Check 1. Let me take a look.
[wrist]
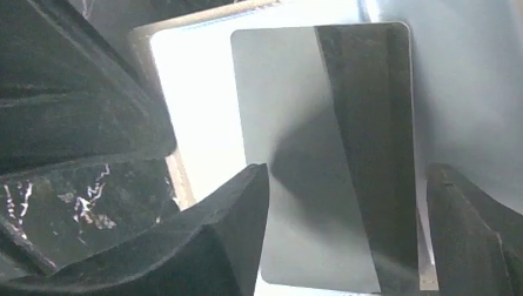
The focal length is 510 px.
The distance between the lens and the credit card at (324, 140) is 15.3 centimeters.
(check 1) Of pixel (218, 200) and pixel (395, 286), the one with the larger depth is pixel (395, 286).
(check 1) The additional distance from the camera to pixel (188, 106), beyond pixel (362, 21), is 4.8 centimeters.
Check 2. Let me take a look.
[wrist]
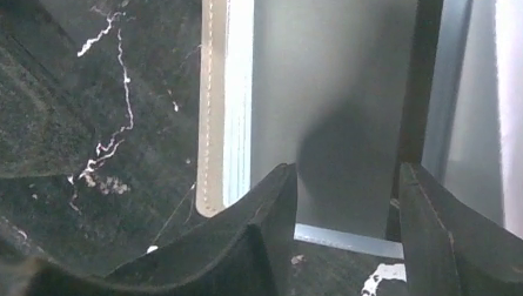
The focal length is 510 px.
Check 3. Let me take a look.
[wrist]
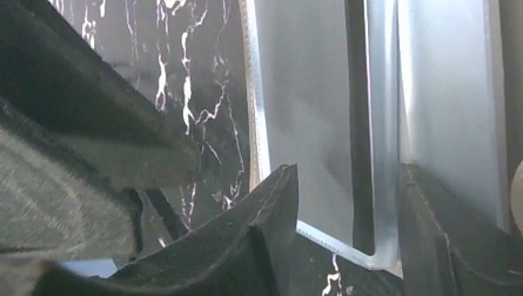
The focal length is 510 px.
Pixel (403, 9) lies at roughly 12.3 centimeters from the camera.
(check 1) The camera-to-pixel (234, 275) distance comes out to 11.2 centimeters.
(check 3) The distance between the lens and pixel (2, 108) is 12.2 centimeters.
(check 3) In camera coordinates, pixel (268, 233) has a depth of 10.3 centimeters.
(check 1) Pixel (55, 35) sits 14.9 centimeters from the camera.
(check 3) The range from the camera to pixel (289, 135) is 17.8 centimeters.
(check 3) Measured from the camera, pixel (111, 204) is 12.2 centimeters away.
